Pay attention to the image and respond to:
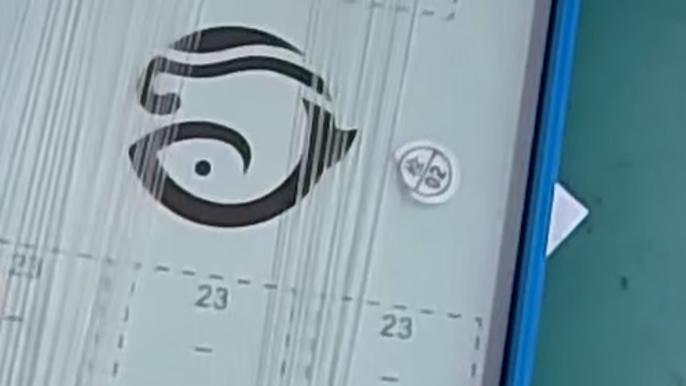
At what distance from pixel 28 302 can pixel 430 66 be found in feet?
0.215

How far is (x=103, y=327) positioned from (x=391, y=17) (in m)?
0.060

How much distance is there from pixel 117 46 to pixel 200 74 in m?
0.013

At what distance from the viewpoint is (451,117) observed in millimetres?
144

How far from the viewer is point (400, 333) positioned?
13.7 centimetres

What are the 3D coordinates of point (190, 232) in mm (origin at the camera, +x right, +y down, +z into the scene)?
(-21, 6, 138)

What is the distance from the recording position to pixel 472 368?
0.137 m

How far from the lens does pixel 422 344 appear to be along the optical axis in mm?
137

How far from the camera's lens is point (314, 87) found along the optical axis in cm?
14.3

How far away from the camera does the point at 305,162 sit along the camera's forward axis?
0.464 feet

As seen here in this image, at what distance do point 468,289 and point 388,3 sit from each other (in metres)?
0.043

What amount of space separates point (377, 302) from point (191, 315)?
1.00 inches

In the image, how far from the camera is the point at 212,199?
0.459 ft

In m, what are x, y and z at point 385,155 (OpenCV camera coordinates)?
(0.006, -0.005, 0.142)

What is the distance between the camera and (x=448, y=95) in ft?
0.477

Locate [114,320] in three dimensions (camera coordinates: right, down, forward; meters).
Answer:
(-0.031, 0.017, 0.136)

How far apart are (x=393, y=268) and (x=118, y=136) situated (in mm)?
43

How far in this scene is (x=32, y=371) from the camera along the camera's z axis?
13.4 centimetres
